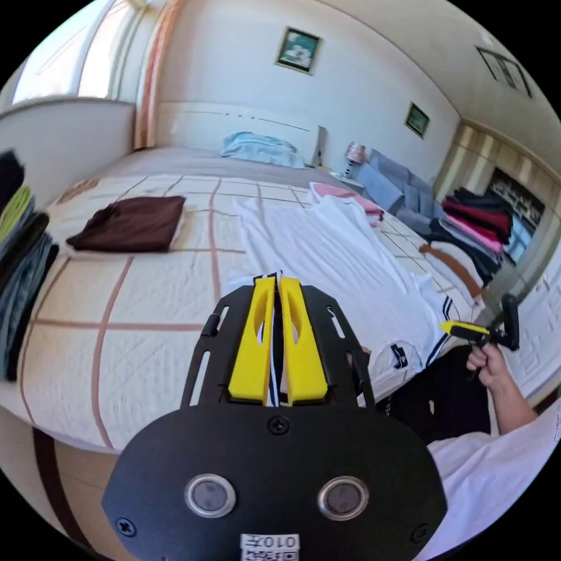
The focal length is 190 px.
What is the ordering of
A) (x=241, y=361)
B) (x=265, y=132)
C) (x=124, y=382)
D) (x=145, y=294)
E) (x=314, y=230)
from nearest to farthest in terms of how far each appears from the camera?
(x=241, y=361)
(x=124, y=382)
(x=145, y=294)
(x=314, y=230)
(x=265, y=132)

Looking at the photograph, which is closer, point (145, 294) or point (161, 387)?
point (161, 387)

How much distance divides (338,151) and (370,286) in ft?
9.109

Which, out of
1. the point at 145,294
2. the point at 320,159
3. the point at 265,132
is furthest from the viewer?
the point at 320,159

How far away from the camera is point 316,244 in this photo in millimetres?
587

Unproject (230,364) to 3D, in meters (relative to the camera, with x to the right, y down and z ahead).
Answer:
(-0.020, 0.034, 0.069)

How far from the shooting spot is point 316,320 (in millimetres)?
91

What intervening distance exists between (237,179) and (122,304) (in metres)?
0.946

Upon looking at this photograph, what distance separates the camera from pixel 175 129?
157.4 centimetres

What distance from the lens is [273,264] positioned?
45.7cm

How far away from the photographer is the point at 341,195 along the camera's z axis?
826mm

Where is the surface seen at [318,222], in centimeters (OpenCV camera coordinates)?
(15.8, -23.5, 73.9)

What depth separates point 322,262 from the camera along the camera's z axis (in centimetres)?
51.8

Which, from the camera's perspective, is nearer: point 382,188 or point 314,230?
point 314,230

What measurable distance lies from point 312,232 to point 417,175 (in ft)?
13.341

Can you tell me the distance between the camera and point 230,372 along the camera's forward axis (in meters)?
0.067

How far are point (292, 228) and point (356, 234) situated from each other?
25.7 cm

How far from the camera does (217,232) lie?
0.512 m

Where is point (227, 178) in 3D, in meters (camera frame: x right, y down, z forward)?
(-0.297, -0.582, 0.954)

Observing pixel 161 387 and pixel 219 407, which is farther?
pixel 161 387

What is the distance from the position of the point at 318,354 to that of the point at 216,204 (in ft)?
2.313

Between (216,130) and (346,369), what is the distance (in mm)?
2616

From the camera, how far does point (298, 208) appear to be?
32.78 inches
